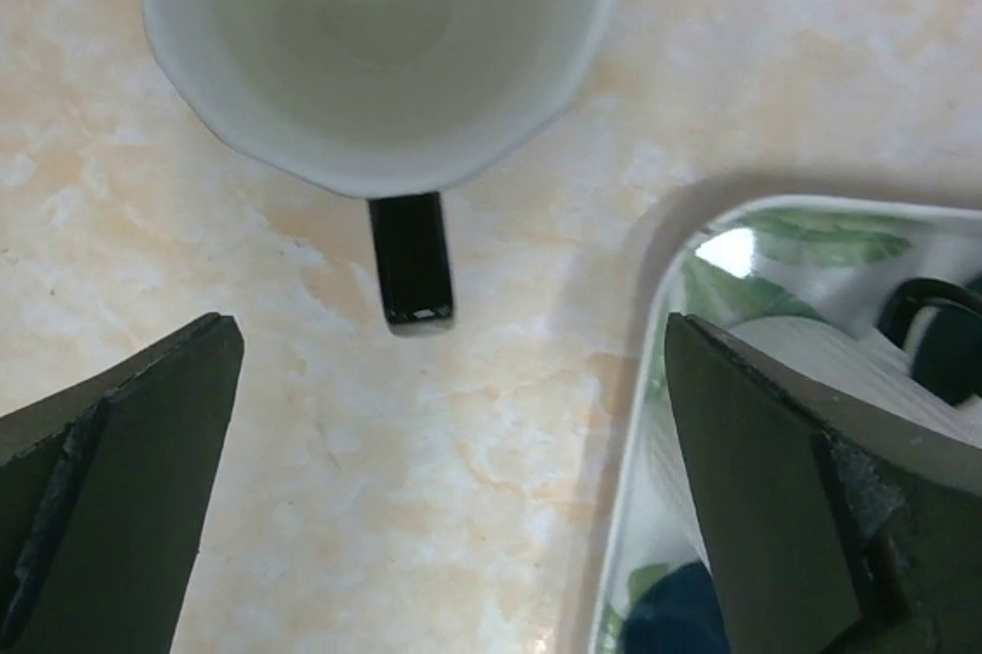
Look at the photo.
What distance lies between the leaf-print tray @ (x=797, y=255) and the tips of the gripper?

16.4 cm.

